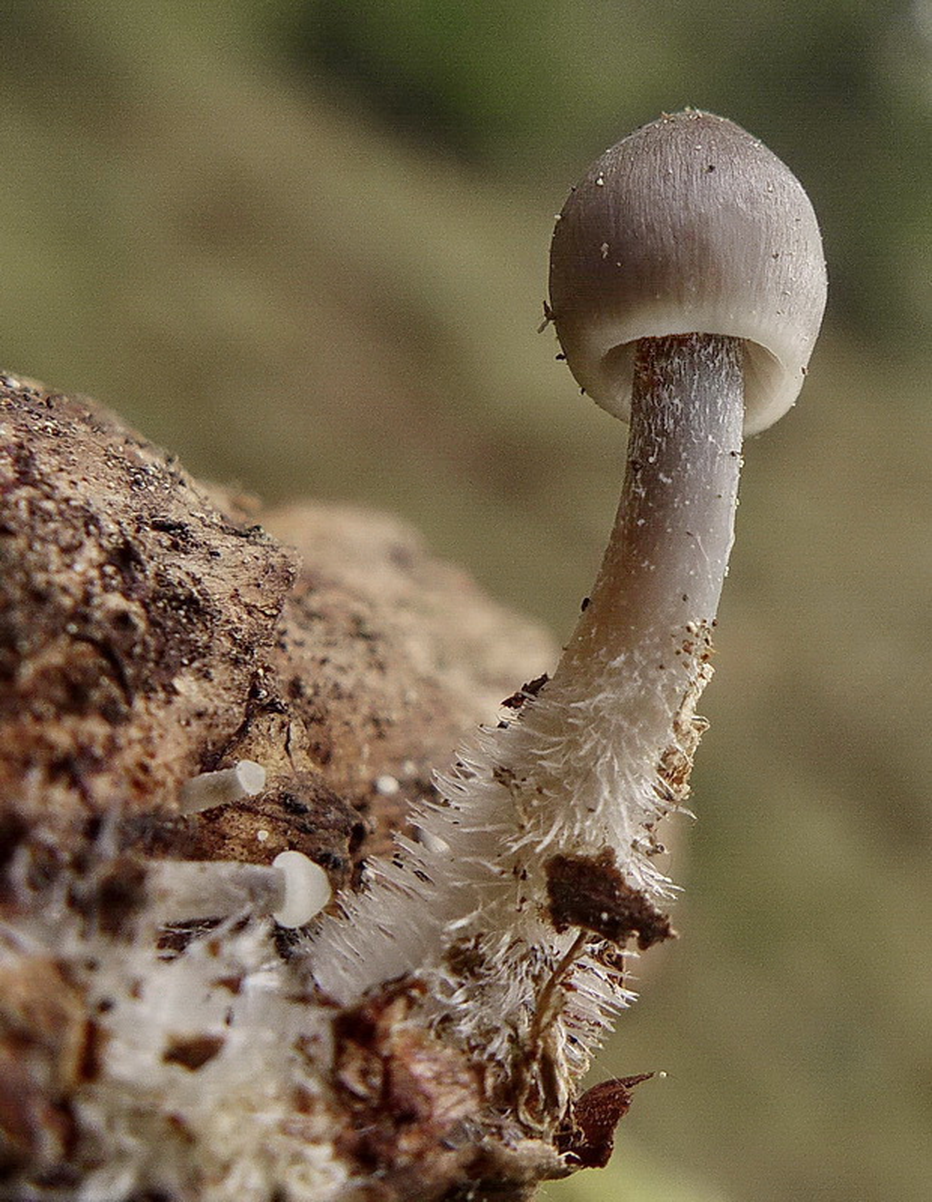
Q: Let me know the depth of the slender white stem @ x=571, y=738.
A: Approximately 5.3 centimeters
Q: I'm curious how long the tiny immature mushroom @ x=641, y=645 is.
A: Approximately 3.2 centimeters
Q: Between the brown bark fragment @ x=602, y=900 and the mushroom cap @ x=689, y=260, what's the distance?
A: Approximately 2.1 centimeters
Q: How long does the slender white stem @ x=571, y=738 measure from end to end?
A: Approximately 2.4 centimeters
